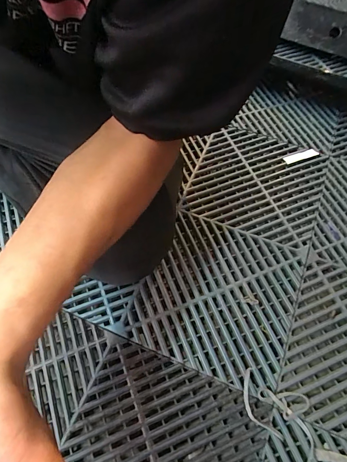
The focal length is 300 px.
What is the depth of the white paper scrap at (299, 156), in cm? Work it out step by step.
Edges: (284, 161), (317, 151)
Real size ≈ 5.9 cm
Size in the image = √((317 - 284)² + (161 - 151)²) = 34 px
Depth = focal length · real size / size in the image = 300 · 5.9 / 34 = 52.1 cm
